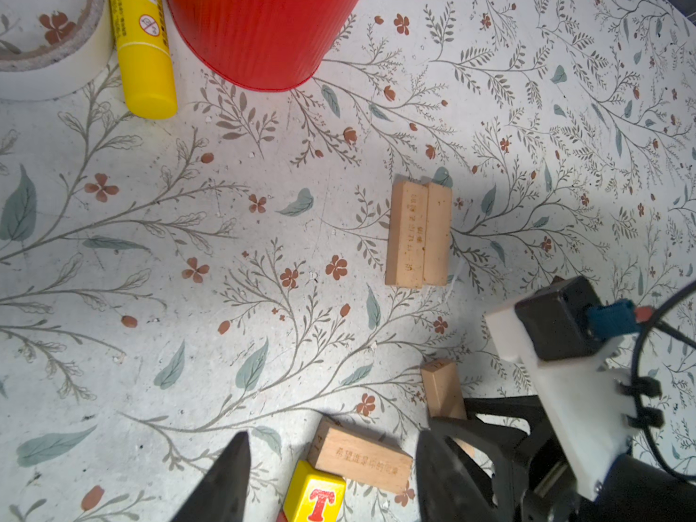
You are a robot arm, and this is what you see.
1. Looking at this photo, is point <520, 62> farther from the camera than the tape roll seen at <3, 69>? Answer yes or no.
yes
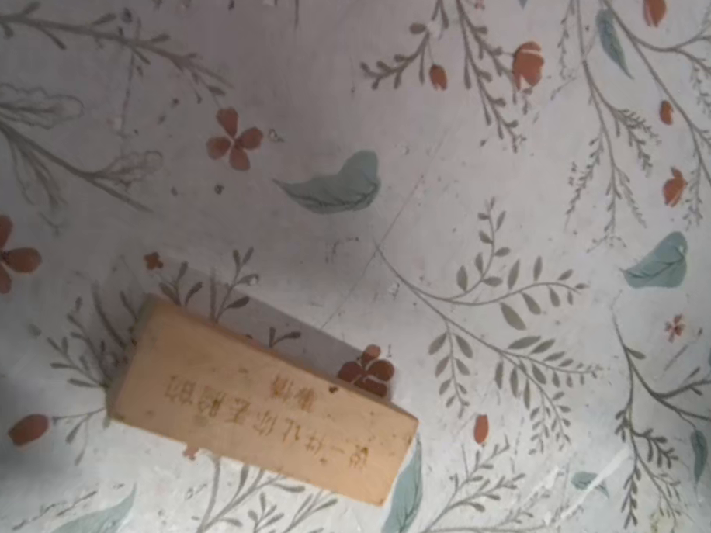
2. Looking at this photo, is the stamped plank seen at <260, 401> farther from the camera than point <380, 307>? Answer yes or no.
no
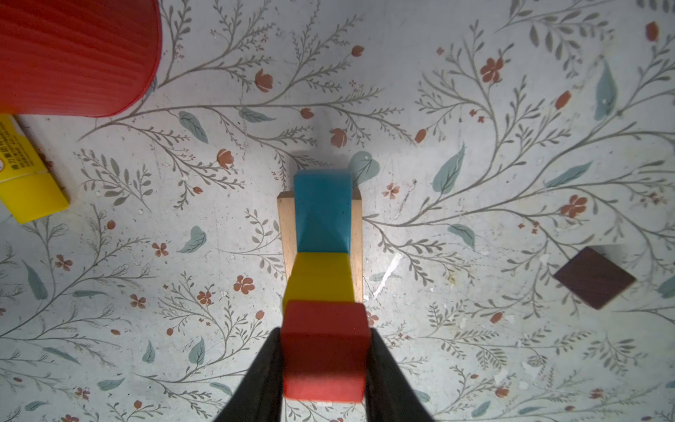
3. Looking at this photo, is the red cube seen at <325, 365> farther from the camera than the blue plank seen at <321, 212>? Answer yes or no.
no
